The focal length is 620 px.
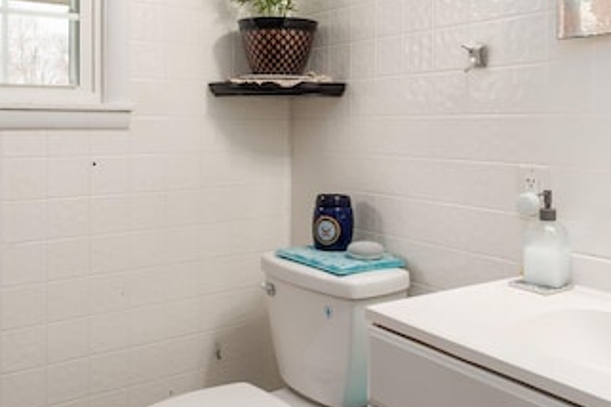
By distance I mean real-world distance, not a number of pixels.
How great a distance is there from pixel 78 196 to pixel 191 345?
604mm

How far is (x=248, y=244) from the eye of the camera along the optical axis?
214 centimetres

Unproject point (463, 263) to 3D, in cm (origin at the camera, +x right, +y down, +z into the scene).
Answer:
(40, 15, 157)

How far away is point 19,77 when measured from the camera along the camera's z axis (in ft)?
5.69

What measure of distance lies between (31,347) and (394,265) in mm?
1025

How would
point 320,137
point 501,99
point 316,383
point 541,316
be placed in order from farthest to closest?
point 320,137 → point 316,383 → point 501,99 → point 541,316

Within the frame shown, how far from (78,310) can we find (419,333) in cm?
116

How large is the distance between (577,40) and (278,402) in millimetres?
1161

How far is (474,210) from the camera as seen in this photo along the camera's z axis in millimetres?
1526

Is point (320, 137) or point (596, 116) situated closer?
point (596, 116)

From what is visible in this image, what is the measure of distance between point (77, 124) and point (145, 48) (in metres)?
0.31

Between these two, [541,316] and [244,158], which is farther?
[244,158]

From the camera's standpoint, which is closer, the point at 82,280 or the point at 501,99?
the point at 501,99

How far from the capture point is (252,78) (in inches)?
73.5

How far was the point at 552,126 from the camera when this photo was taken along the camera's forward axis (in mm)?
1323

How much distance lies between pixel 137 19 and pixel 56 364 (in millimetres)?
1021

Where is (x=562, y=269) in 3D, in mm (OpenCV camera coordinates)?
(528, 131, 1276)

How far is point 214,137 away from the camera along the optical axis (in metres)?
2.02

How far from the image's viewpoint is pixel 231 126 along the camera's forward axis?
206 centimetres

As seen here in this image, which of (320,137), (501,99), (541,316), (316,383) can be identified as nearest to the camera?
(541,316)

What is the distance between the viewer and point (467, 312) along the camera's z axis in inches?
44.2

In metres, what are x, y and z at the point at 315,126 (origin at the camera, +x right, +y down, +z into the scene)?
(0.03, -0.26, 2.07)

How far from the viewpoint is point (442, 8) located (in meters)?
1.55
